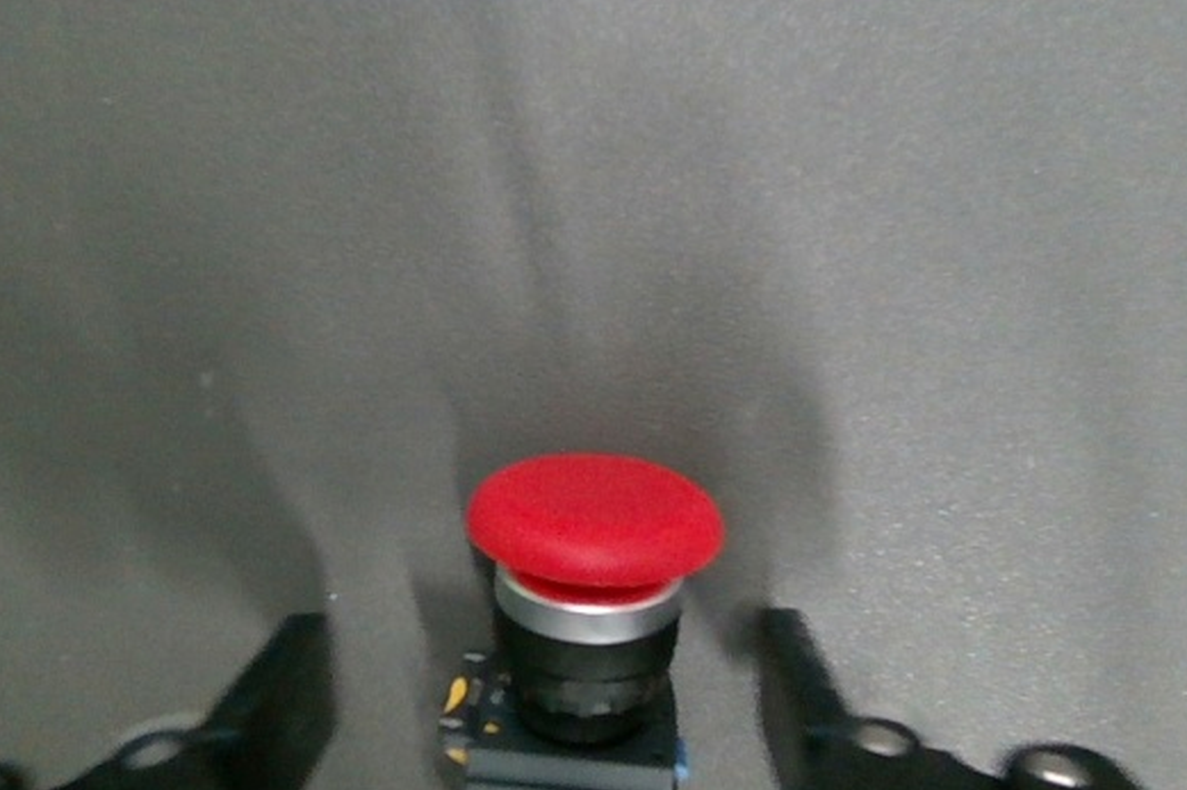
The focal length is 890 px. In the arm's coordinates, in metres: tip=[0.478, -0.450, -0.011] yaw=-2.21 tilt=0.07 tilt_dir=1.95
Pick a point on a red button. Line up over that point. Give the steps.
Red button: pixel (579, 638)
Spot straight below the gripper: (548, 682)
Gap right in the picture: about 0.008 m
Gap up in the picture: about 0.026 m
Picture right, in the arm's axes = (cos(yaw), sin(yaw)) = (cos(-2.21), sin(-2.21)) = (-0.597, -0.803)
Picture up, in the arm's axes = (-sin(yaw), cos(yaw)) = (0.803, -0.597)
Move = gap right * picture right + gap up * picture up = 0.008 * (-0.597, -0.803) + 0.026 * (0.803, -0.597) = (0.016, -0.022) m
New position = tip + move = (0.478, -0.450) + (0.016, -0.022) = (0.494, -0.472) m
Distance to move = sqrt(0.016^2 + (-0.022)^2) = 0.027 m
Lined up before the move (within 0.02 m)? 0.027 >= 0.02, so no
